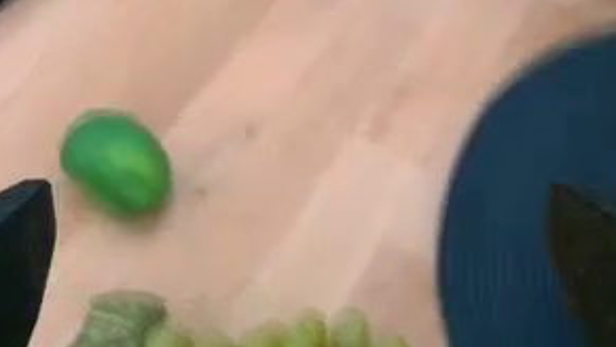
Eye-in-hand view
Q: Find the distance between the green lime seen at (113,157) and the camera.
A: 351 millimetres
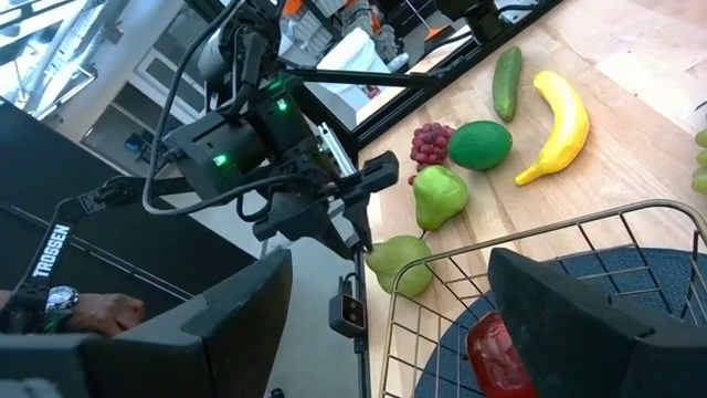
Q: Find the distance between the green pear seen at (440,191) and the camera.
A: 470 millimetres
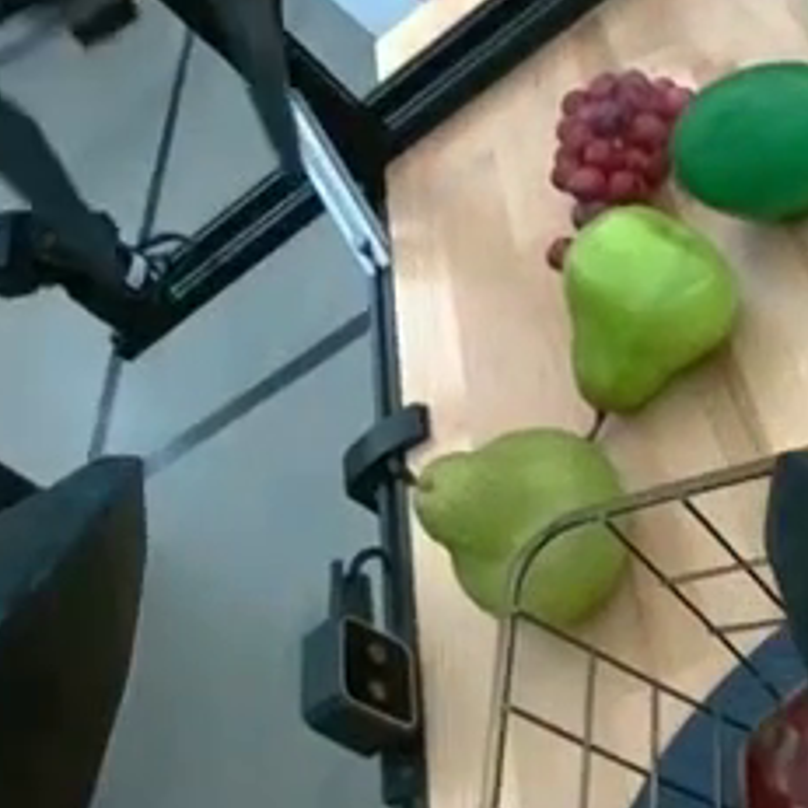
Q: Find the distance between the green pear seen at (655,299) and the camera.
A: 467 millimetres
